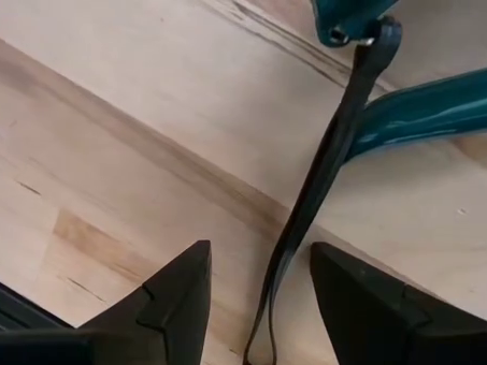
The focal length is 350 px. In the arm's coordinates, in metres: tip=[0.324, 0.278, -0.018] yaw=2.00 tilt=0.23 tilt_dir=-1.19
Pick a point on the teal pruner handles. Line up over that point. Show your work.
Teal pruner handles: pixel (467, 97)
Spot straight below the gripper: (269, 253)
Error right in the picture ≈ 0.043 m
Error up in the picture ≈ 0.048 m
Picture right, in the arm's axes = (cos(yaw), sin(yaw)) = (cos(2.00), sin(2.00)) = (-0.416, 0.909)
Picture up, in the arm's axes = (-sin(yaw), cos(yaw)) = (-0.909, -0.416)
Move = error right · picture right + error up · picture up = 0.043 · (-0.416, 0.909) + 0.048 · (-0.909, -0.416) = (-0.062, 0.019) m
New position = tip + move = (0.324, 0.278) + (-0.062, 0.019) = (0.262, 0.297) m
Distance to move = √((-0.062)² + 0.019²) = 0.065 m
Lined up already (within 0.02 m)? 0.065 ≥ 0.02, so no
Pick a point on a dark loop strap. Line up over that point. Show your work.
Dark loop strap: pixel (309, 215)
Spot straight below the gripper: (269, 253)
Error right in the picture ≈ 0.011 m
Error up in the picture ≈ 0.018 m
Picture right, in the arm's axes = (cos(yaw), sin(yaw)) = (cos(2.00), sin(2.00)) = (-0.416, 0.909)
Picture up, in the arm's axes = (-sin(yaw), cos(yaw)) = (-0.909, -0.416)
Move = error right · picture right + error up · picture up = 0.011 · (-0.416, 0.909) + 0.018 · (-0.909, -0.416) = (-0.021, 0.003) m
New position = tip + move = (0.324, 0.278) + (-0.021, 0.003) = (0.303, 0.281) m
Distance to move = √((-0.021)² + 0.003²) = 0.021 m
Lined up already (within 0.02 m)? 0.021 ≥ 0.02, so no
